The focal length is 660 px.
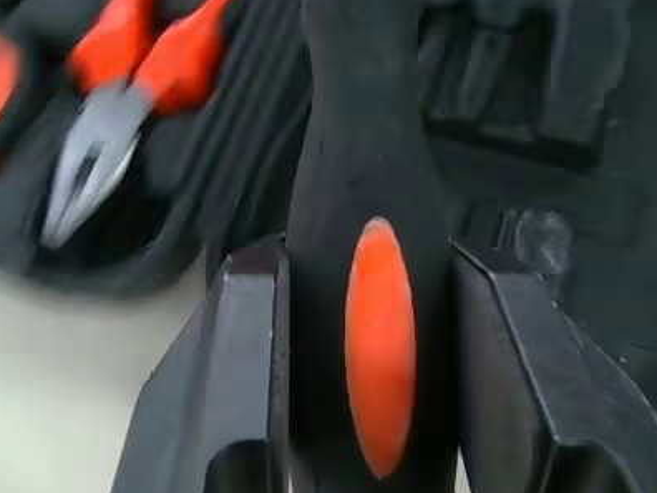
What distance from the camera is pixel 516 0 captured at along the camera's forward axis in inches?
7.22

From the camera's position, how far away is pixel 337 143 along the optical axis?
8.2 centimetres

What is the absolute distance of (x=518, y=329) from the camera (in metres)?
0.067

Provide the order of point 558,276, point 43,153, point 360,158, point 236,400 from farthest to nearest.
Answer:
point 43,153 > point 558,276 > point 360,158 > point 236,400

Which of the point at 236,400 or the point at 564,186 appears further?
the point at 564,186

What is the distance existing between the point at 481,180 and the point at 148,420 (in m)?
0.137

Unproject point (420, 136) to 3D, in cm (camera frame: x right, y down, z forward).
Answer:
(1.2, -1.4, 8.5)

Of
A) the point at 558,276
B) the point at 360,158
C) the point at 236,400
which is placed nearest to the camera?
the point at 236,400

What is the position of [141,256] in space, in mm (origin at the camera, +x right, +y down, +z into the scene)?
(-49, 3, 171)

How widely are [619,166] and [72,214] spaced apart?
14.8 centimetres

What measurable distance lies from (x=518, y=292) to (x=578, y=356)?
10 mm

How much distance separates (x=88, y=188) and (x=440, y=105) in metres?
0.099

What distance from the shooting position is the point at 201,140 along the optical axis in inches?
6.98

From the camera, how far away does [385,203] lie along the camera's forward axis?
0.079m

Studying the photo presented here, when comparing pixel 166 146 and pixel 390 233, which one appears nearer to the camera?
pixel 390 233

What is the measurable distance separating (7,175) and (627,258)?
174 millimetres

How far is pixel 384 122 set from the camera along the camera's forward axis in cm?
8.2

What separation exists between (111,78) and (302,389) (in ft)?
0.463

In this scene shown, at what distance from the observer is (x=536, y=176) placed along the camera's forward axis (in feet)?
0.588

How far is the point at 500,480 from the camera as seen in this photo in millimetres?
67

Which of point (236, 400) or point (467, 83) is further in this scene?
point (467, 83)

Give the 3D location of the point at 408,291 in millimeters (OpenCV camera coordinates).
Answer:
(9, 5, 78)

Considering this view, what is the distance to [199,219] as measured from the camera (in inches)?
6.69
